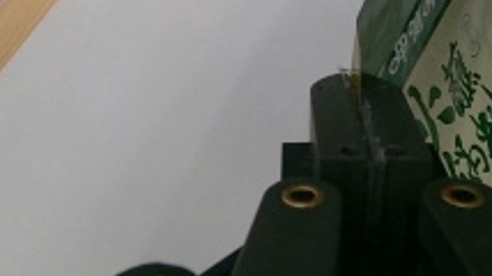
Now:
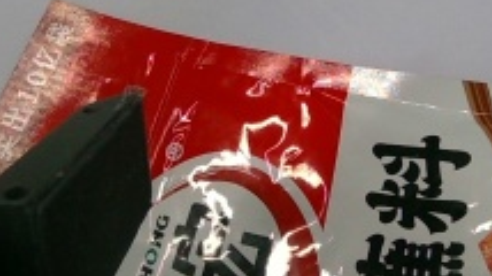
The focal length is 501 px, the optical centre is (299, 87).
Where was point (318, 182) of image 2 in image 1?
out of view
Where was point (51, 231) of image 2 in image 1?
on the gripper
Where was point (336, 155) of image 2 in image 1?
out of view
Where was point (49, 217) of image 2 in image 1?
on the gripper
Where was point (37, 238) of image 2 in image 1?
on the gripper
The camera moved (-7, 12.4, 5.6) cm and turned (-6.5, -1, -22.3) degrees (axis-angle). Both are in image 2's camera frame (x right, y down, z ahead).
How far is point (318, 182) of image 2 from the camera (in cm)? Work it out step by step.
Match in image 1: out of view, so can't triangulate
Estimated depth ≈ 14.4 cm
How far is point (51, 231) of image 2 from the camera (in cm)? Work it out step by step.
Match in image 1: it moves with the camera, so can't triangulate
Estimated depth ≈ 6.4 cm
